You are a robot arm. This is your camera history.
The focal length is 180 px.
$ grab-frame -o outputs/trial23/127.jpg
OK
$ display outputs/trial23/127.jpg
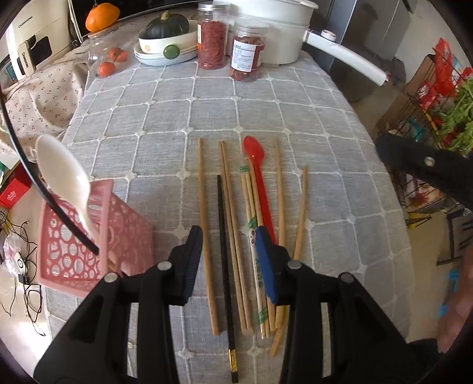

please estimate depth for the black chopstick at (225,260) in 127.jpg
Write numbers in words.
One hundred seventy-four millimetres
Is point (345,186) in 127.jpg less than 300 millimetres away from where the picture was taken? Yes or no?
Yes
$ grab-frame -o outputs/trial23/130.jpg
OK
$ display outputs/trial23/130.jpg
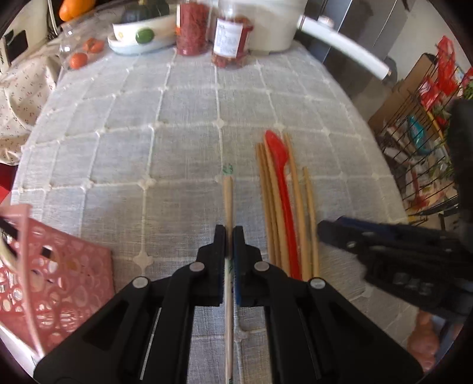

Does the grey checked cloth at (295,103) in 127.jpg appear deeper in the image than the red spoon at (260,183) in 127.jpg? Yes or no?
Yes
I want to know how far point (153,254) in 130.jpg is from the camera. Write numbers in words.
One hundred thirty-three millimetres
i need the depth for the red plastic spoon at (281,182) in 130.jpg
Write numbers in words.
One hundred seventy-one millimetres
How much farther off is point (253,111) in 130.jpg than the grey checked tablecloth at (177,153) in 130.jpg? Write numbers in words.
Thirty-seven millimetres
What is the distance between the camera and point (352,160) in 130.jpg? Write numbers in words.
Two hundred three millimetres
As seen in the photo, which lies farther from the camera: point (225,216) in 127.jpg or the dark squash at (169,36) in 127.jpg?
The dark squash at (169,36) in 127.jpg
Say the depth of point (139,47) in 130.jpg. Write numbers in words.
Two hundred twenty-five millimetres
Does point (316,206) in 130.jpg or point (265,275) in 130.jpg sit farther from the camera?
Point (316,206) in 130.jpg
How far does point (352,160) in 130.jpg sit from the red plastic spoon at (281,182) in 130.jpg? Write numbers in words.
One hundred twenty-five millimetres
